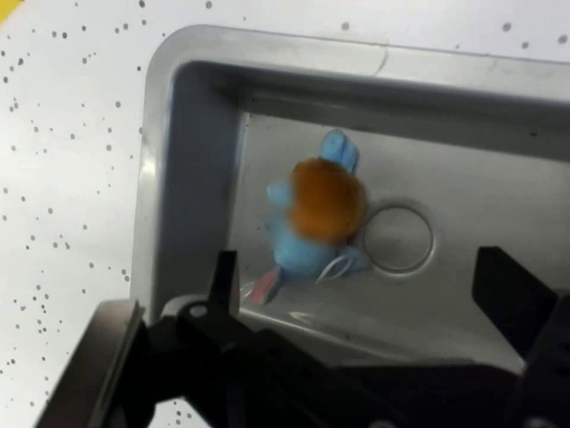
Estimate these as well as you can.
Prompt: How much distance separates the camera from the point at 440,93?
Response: 0.169 m

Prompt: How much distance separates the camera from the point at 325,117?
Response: 0.241 m

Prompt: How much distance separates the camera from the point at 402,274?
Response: 0.244 m

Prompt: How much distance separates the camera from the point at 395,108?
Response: 0.224 m

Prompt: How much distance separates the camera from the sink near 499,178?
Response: 0.219 m

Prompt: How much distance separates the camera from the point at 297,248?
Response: 0.239 m

